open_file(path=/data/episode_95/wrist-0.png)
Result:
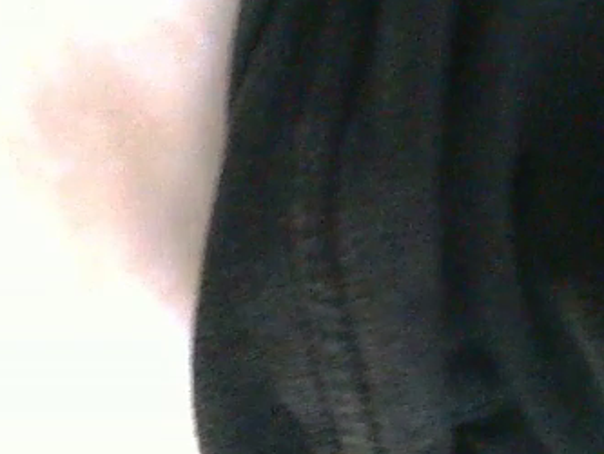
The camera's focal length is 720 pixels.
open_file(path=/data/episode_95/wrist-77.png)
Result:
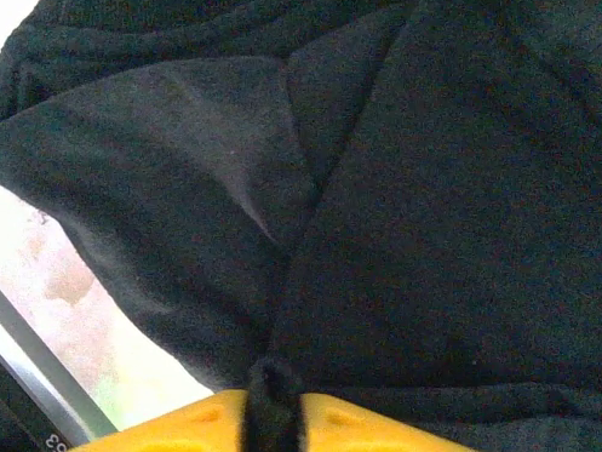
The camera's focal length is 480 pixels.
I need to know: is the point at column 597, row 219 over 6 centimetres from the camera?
yes
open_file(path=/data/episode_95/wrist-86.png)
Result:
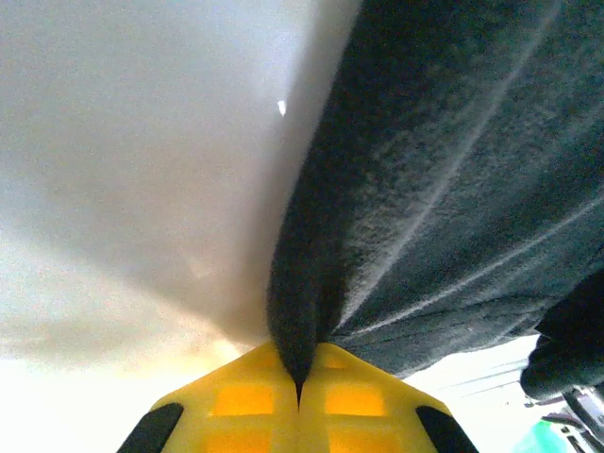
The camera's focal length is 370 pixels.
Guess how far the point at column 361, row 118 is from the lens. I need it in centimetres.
6.2 centimetres
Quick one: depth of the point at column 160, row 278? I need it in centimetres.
6.8 centimetres
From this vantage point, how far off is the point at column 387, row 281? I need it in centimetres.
10.3 centimetres
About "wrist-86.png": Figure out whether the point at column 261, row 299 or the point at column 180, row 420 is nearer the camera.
the point at column 180, row 420
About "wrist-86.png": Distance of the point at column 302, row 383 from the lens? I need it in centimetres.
7.1 centimetres
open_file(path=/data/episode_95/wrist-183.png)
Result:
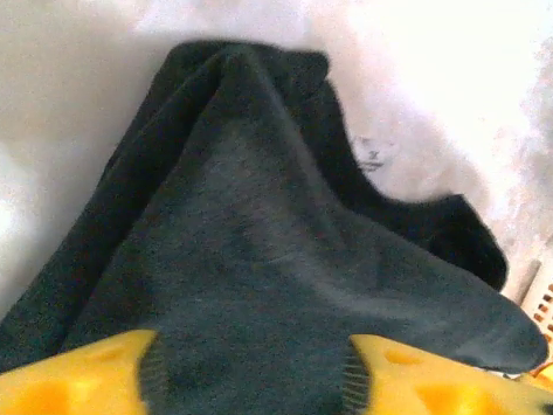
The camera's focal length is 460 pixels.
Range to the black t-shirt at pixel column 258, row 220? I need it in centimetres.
12.0 centimetres
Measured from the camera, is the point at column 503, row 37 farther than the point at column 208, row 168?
yes
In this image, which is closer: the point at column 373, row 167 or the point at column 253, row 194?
the point at column 253, row 194
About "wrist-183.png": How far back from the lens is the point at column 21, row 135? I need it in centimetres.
9.6 centimetres
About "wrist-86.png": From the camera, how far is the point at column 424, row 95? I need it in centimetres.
6.2 centimetres
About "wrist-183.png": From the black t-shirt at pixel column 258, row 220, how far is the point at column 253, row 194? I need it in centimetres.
0.8 centimetres
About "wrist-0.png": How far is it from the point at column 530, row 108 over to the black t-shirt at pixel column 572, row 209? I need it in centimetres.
1.9 centimetres
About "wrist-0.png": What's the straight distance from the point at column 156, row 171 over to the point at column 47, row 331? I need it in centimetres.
3.6 centimetres
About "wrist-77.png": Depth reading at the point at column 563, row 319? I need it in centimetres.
13.1 centimetres
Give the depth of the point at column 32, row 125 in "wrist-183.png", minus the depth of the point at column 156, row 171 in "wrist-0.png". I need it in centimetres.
-2.6 centimetres
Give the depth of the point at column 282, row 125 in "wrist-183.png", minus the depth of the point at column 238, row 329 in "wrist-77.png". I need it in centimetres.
-2.1 centimetres
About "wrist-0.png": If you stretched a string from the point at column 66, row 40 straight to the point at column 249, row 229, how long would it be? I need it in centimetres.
4.1 centimetres
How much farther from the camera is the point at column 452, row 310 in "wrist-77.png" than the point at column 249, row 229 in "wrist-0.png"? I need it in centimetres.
2.3 centimetres
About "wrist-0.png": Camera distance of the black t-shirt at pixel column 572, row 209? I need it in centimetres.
12.2 centimetres
